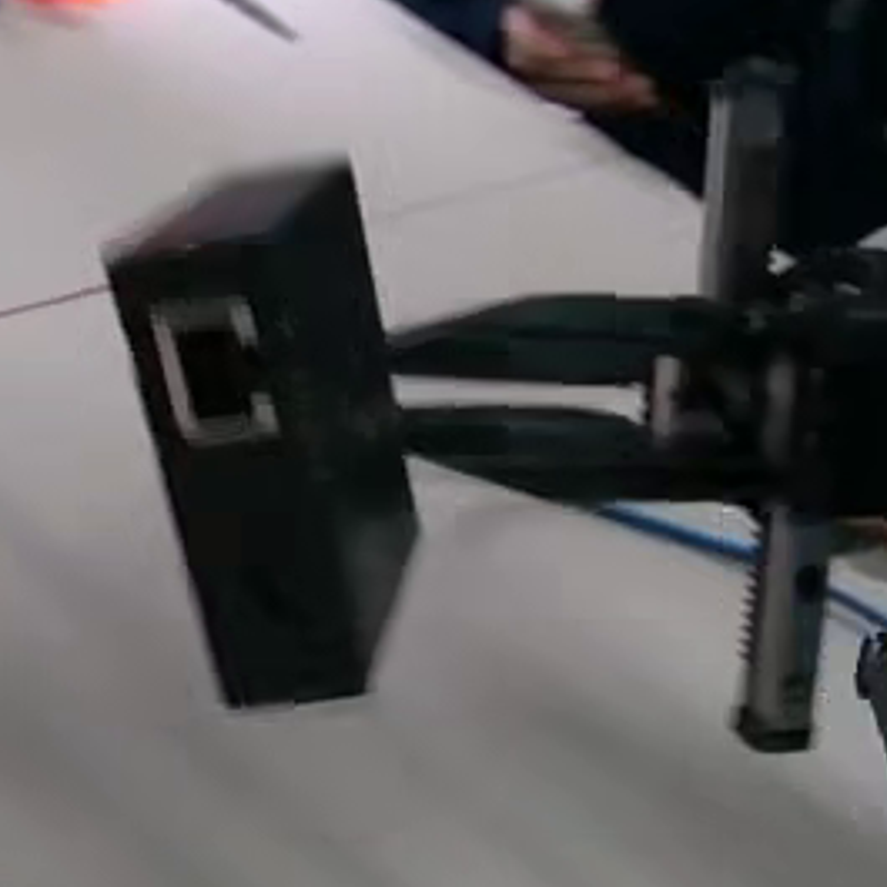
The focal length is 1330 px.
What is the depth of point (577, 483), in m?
0.216
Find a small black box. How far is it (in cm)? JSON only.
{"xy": [246, 296], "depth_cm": 14.6}
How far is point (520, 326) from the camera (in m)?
0.210
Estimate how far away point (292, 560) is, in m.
0.162
